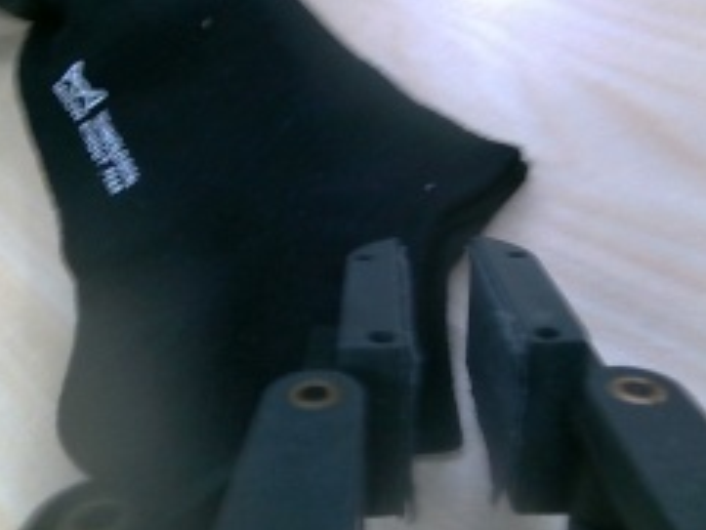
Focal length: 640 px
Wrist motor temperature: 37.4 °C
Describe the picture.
A two-fingered gripper is positioned over a dark fabric item with a small pale printed logo, lying on a light wood-look surface.
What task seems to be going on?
Picking up or folding fabric
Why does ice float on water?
Ice floats because it is less dense than liquid water.
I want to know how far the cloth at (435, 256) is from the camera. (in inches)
4.6 inches.
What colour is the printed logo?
The printed logo is white or pale grey.
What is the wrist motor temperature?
37.4 °C
